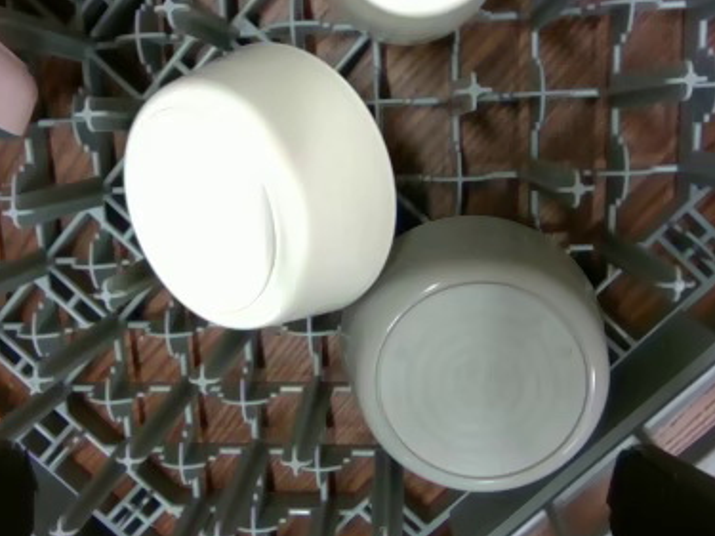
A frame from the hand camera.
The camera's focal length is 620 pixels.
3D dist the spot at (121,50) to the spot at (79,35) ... 2.2 centimetres
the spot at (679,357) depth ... 29.0 centimetres
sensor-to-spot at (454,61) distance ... 30.4 centimetres
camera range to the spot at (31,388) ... 35.8 centimetres
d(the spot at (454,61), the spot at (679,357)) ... 17.3 centimetres
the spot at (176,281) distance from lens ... 25.0 centimetres
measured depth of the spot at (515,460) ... 25.4 centimetres
